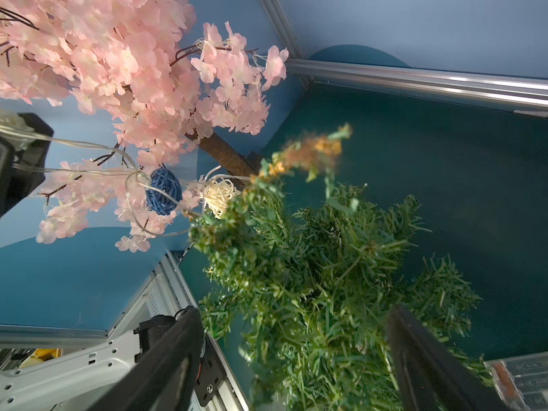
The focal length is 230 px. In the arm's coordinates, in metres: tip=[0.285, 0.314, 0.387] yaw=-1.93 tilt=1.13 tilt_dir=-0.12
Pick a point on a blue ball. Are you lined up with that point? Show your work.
Blue ball: at (163, 191)
Going straight down, the gripper lands at: (396, 358)
Error right in the image ≈ -0.293 m
Error up in the image ≈ 0.217 m
Image right, in the arm's axes = (cos(yaw), sin(yaw)) = (cos(-1.93), sin(-1.93)) = (-0.352, -0.936)
Image up, in the arm's axes = (-sin(yaw), cos(yaw)) = (0.936, -0.352)
Move = error right · image right + error up · image up = -0.293 · (-0.352, -0.936) + 0.217 · (0.936, -0.352) = (0.306, 0.198) m
New position = tip + move = (0.285, 0.314) + (0.306, 0.198) = (0.591, 0.512) m
Distance to move = √(0.306² + 0.198²) = 0.364 m
Lined up (within 0.02 m)? 0.364 ≥ 0.02, so no
